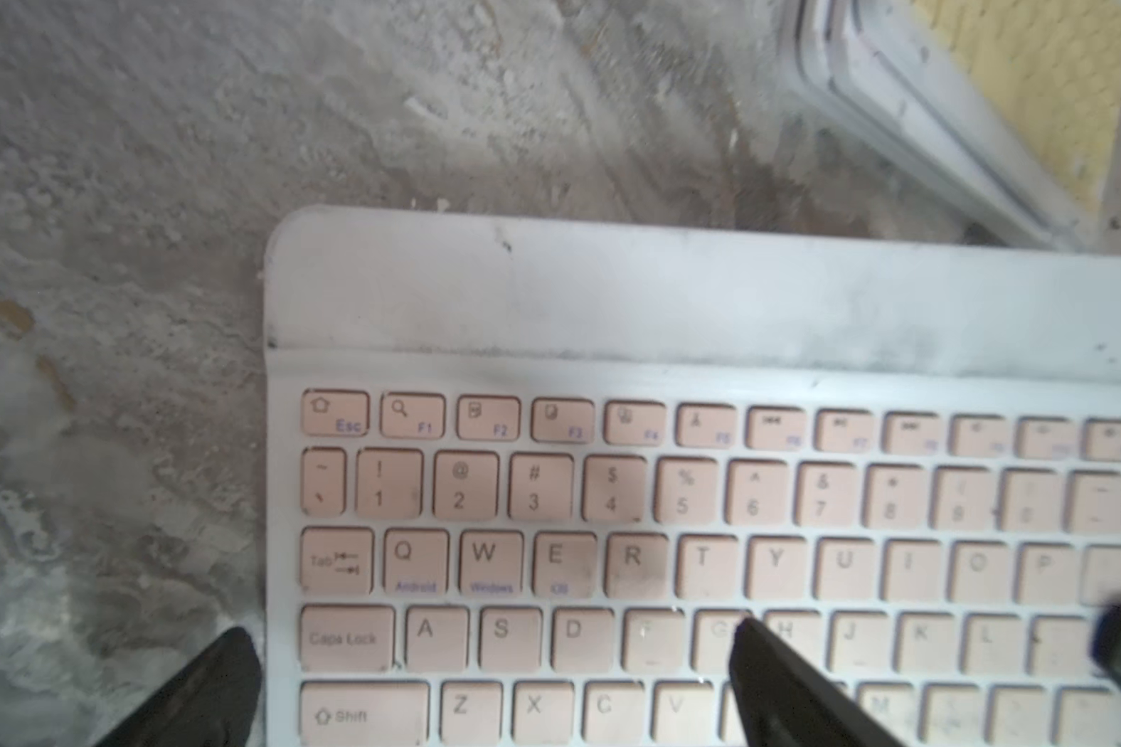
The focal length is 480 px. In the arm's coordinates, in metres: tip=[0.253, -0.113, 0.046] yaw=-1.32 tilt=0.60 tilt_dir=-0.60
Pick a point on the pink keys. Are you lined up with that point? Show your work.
Pink keys: at (636, 557)
Where the gripper would land if lowered vertically: (478, 622)
Offset right in the image ≈ 0.034 m
Offset up in the image ≈ 0.010 m
Image right, in the arm's axes = (cos(yaw), sin(yaw)) = (cos(-1.32), sin(-1.32)) = (0.248, -0.969)
Image up, in the arm's axes = (-sin(yaw), cos(yaw)) = (0.969, 0.248)
Move = offset right × image right + offset up × image up = 0.034 × (0.248, -0.969) + 0.010 × (0.969, 0.248) = (0.018, -0.030) m
Goal = tip + move = (0.253, -0.113) + (0.018, -0.030) = (0.271, -0.143) m
Length of the move = √(0.018² + (-0.030)²) = 0.035 m
Lined up (within 0.02 m)? 0.035 ≥ 0.02, so no
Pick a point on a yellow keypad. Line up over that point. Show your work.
Yellow keypad: at (1006, 48)
Where the gripper would land if lowered vertically: (478, 622)
Offset right in the image ≈ 0.218 m
Offset up in the image ≈ 0.156 m
Image right, in the arm's axes = (cos(yaw), sin(yaw)) = (cos(-1.32), sin(-1.32)) = (0.248, -0.969)
Image up, in the arm's axes = (-sin(yaw), cos(yaw)) = (0.969, 0.248)
Move = offset right × image right + offset up × image up = 0.218 × (0.248, -0.969) + 0.156 × (0.969, 0.248) = (0.205, -0.173) m
Goal = tip + move = (0.253, -0.113) + (0.205, -0.173) = (0.458, -0.286) m
Length of the move = √(0.205² + (-0.173)²) = 0.268 m
Already lined up (within 0.02 m)? 0.268 ≥ 0.02, so no
